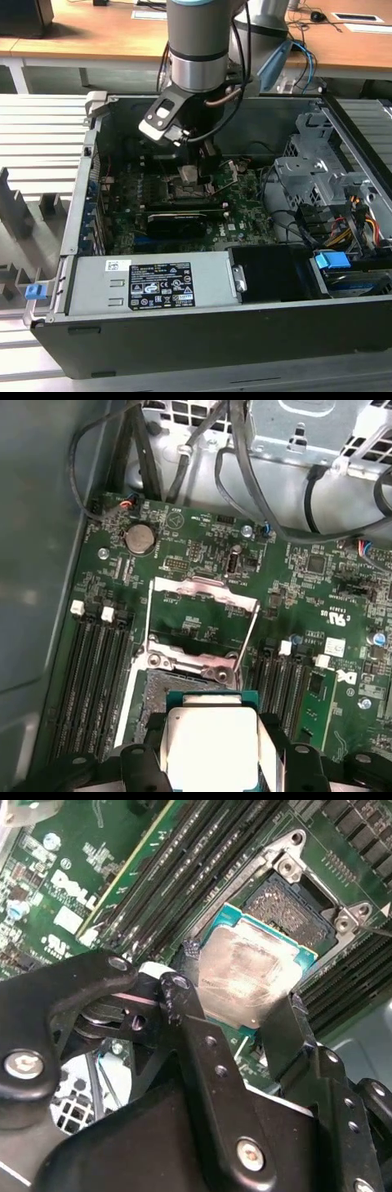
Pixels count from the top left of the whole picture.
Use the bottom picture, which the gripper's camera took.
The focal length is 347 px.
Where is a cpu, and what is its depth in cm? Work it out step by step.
Position in the image: (244, 968)
Endpoints: (200, 948), (284, 996)
Apparent size = √((284 - 200)² + (996 - 948)²) = 97 px
Real size ≈ 4.2 cm
Depth = focal length × real size / apparent size = 347 × 4.2 / 97 = 15.0 cm
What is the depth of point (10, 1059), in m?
0.060
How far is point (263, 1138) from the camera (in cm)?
6.7
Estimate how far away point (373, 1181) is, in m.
0.071
